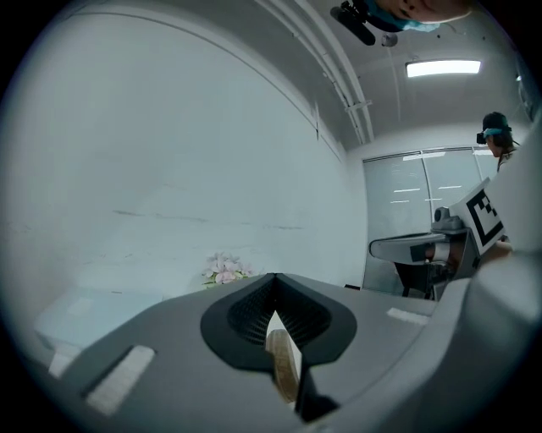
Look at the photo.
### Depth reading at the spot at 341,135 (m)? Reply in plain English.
In camera coordinates, the spot at 341,135 has a depth of 2.03 m.

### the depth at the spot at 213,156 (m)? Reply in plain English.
Looking through the camera, the spot at 213,156 is about 0.46 m away.

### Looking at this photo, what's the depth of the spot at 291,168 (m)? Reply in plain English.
By my estimate, the spot at 291,168 is 0.82 m from the camera.

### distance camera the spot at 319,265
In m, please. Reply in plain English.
The scene depth at the spot at 319,265 is 1.09 m.

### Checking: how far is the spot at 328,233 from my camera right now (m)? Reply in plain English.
In this image, the depth of the spot at 328,233 is roughly 1.23 m.

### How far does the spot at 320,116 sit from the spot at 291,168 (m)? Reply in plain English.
Measured in 3D, the distance from the spot at 291,168 to the spot at 320,116 is 1.16 m.

